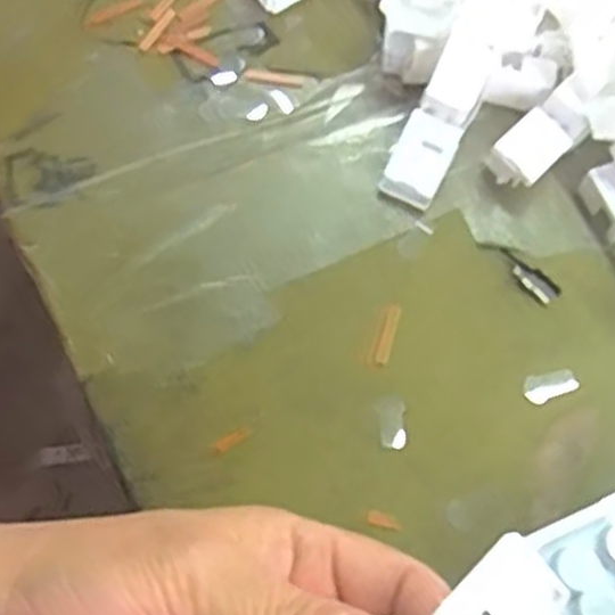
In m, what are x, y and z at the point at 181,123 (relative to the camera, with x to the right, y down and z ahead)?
(-0.046, -0.067, 0.327)

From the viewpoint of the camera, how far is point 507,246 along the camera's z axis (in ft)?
1.035

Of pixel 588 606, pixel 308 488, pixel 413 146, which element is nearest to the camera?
pixel 588 606

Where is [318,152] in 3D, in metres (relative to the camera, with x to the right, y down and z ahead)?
(0.004, -0.057, 0.329)

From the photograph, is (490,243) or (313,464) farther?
(490,243)

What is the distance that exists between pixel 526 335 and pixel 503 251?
0.108 ft

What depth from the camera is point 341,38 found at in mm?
348

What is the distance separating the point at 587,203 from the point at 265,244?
4.60 inches

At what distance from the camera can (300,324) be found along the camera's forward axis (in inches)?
11.71

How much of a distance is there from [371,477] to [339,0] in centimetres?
18.9

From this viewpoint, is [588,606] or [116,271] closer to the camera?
[588,606]

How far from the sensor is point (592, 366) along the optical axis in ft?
0.972

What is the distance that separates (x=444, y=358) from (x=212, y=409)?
7.8 cm

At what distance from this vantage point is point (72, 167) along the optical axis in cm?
31.8

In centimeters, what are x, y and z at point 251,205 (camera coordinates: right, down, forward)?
(-2.0, -3.6, 31.6)

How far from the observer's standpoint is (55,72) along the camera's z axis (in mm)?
331

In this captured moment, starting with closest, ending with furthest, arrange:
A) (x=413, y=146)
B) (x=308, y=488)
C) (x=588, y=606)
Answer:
1. (x=588, y=606)
2. (x=308, y=488)
3. (x=413, y=146)

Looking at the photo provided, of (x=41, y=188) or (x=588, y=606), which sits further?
(x=41, y=188)

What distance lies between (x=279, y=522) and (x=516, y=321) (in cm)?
11.5

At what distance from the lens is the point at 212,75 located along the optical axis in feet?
1.118

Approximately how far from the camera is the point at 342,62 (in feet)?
1.131

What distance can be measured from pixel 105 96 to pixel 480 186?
0.142m

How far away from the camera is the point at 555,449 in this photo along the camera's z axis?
0.285m
